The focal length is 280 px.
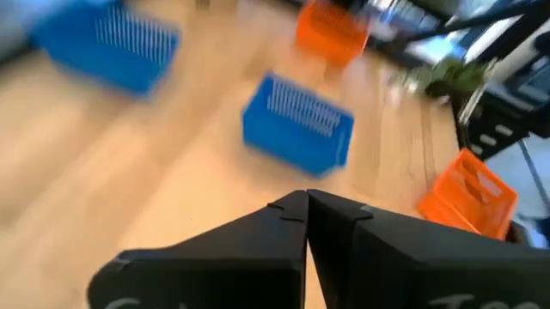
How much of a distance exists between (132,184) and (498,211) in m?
0.563

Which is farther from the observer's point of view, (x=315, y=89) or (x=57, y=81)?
(x=315, y=89)

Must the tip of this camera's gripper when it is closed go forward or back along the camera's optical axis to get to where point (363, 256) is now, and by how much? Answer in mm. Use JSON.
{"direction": "back", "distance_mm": 53}

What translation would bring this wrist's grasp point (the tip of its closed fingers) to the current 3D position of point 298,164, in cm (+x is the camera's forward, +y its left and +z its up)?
(30.3, -2.1, 0.8)

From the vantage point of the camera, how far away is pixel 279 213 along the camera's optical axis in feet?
0.241

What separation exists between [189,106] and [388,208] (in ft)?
1.150

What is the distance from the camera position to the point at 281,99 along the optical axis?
0.425 meters

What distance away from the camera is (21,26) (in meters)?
0.372

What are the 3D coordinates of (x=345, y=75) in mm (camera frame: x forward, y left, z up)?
(610, -149, 178)

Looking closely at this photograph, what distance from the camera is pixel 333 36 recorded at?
1.988 ft

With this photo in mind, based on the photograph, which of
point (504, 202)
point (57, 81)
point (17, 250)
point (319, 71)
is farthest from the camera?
point (319, 71)

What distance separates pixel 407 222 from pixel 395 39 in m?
0.776

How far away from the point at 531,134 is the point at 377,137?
0.635 metres

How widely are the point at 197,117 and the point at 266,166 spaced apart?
0.409 feet

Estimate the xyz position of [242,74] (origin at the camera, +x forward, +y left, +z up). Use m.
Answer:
(0.487, 0.061, 0.145)

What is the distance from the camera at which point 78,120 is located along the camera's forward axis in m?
0.338

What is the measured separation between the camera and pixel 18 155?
29.1 cm

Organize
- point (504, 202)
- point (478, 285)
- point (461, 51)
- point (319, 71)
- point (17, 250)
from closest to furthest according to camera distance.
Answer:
point (478, 285), point (17, 250), point (504, 202), point (319, 71), point (461, 51)

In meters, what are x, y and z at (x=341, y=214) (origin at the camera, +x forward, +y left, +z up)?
(0.072, -0.017, -0.015)

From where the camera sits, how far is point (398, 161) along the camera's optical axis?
1.710ft

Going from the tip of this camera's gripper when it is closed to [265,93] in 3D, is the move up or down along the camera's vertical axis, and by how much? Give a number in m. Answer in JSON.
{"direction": "up", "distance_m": 0.116}

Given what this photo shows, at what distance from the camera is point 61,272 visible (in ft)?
0.833

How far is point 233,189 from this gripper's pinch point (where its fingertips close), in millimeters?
277

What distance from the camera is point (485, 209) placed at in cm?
49.8

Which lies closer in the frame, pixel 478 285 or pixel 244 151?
pixel 478 285

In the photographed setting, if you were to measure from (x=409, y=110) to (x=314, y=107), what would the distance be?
0.330 meters
